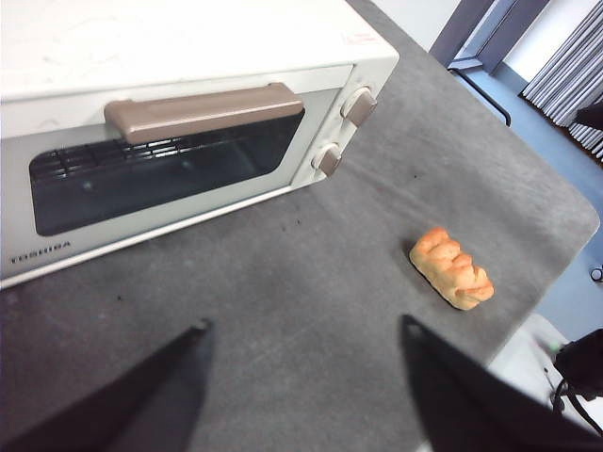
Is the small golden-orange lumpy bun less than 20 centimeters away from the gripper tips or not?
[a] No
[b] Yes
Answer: [a] No
